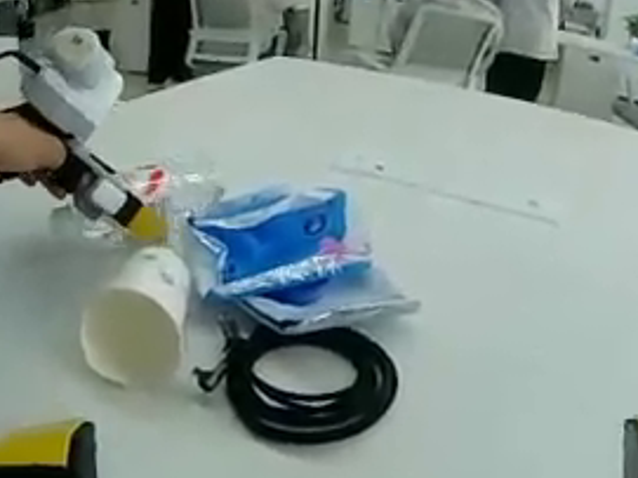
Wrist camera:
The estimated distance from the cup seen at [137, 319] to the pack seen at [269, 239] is 13 cm.
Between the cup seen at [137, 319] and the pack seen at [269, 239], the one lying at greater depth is the pack.
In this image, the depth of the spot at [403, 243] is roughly 47 cm.
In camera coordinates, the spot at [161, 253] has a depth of 34 cm.
